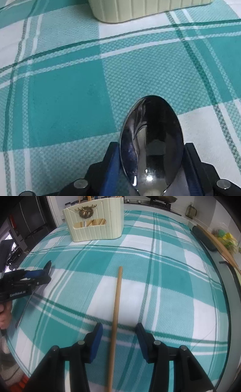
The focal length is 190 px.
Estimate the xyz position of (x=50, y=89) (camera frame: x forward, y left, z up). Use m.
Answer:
(0.155, 0.061, 0.008)

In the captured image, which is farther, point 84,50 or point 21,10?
point 21,10

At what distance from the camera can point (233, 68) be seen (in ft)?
0.47

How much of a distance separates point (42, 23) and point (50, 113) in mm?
128

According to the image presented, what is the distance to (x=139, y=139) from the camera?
10.7cm

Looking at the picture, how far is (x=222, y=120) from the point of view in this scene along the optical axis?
12.3cm

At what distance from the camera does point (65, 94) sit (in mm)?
150

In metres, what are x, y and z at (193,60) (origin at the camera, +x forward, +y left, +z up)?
(0.151, -0.062, 0.033)

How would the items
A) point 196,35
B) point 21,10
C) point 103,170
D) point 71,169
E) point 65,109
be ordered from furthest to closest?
point 21,10 → point 196,35 → point 65,109 → point 71,169 → point 103,170

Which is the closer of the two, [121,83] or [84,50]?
[121,83]

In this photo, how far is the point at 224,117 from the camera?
0.12m

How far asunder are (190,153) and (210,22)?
0.497 ft

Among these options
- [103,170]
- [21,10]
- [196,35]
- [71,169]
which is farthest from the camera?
[21,10]

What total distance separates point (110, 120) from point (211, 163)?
3.00 inches

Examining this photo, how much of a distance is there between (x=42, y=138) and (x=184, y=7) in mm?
197

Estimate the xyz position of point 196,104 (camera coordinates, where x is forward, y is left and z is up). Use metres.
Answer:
(0.131, -0.056, -0.005)

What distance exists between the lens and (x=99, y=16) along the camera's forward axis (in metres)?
0.18

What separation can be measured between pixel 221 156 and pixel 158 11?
6.17 inches

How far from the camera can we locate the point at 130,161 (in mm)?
104

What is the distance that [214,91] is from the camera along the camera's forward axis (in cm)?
13.5

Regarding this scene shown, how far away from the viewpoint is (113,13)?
17.6 centimetres

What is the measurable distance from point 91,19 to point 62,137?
0.13 meters
